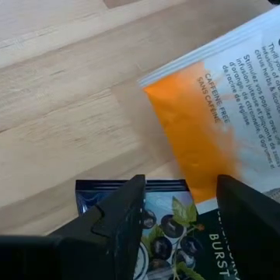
**Distance, please: fingertips to the dark sachet at pixel (168, 234). Tell me briefly.**
Close to 2.1 centimetres.

